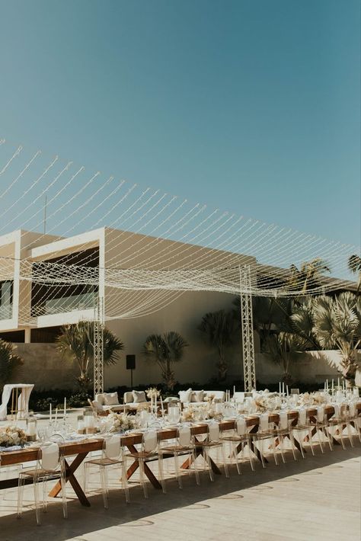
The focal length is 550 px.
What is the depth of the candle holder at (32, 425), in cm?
552.3
